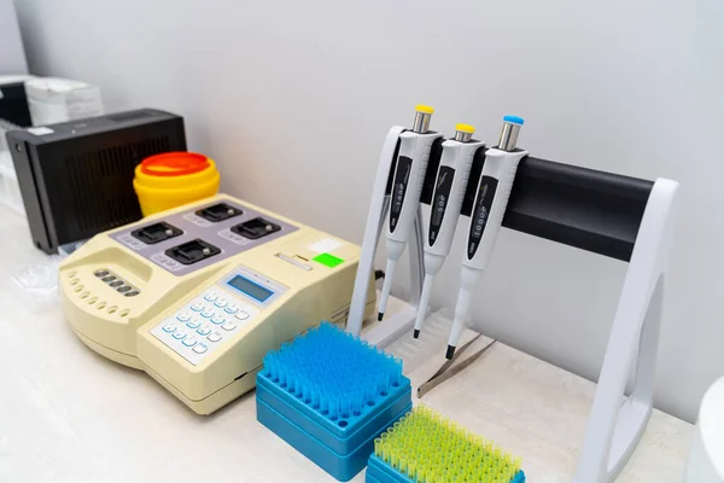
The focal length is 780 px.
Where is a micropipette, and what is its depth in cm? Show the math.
Location: (486, 220)
Edge pixels: (448, 358), (515, 116)
Span in pixels = √((515 − 448)² + (358 − 116)²) = 251 px
True span ≈ 22.2 cm
Distance = focal length × true span / span in pixels = 780 × 22.2 / 251 = 69.0 cm
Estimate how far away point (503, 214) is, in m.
0.694
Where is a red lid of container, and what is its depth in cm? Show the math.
Location: (174, 164)
Edge pixels: (141, 167), (208, 161)
Span in pixels = √((208 − 141)² + (167 − 161)²) = 67 px
True span ≈ 8.8 cm
Distance = focal length × true span / span in pixels = 780 × 8.8 / 67 = 102.4 cm
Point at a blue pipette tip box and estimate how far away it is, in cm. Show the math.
Location: (331, 397)
Edge pixels: (260, 371), (395, 422)
Span in pixels = √((395 − 260)² + (422 − 371)²) = 144 px
True span ≈ 13.1 cm
Distance = focal length × true span / span in pixels = 780 × 13.1 / 144 = 71.0 cm
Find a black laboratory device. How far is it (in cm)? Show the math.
Location: (87, 172)
Edge pixels: (25, 210), (179, 116)
Span in pixels = √((179 − 25)² + (210 − 116)²) = 180 px
True span ≈ 23.2 cm
Distance = focal length × true span / span in pixels = 780 × 23.2 / 180 = 100.5 cm
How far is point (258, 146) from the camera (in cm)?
108.3
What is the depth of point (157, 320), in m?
0.777
